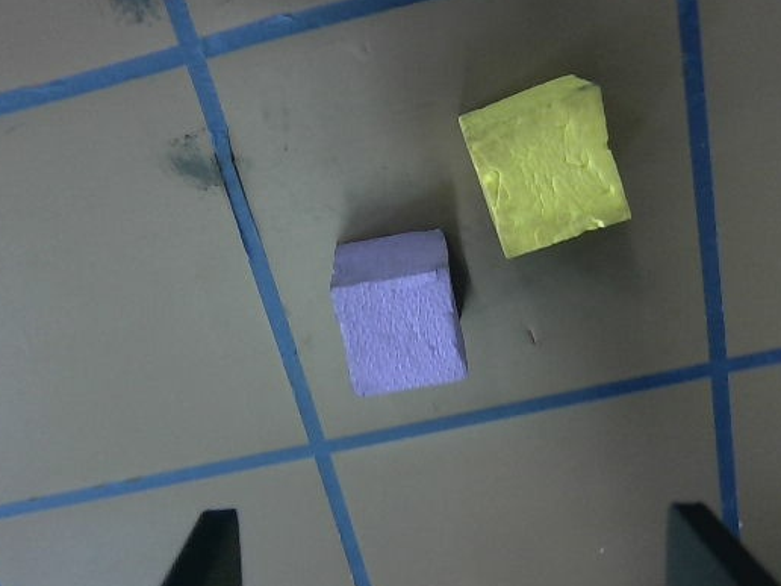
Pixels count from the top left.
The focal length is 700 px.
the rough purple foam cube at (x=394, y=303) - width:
0.055 m
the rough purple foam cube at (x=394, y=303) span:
0.080 m
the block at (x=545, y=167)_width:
0.056 m
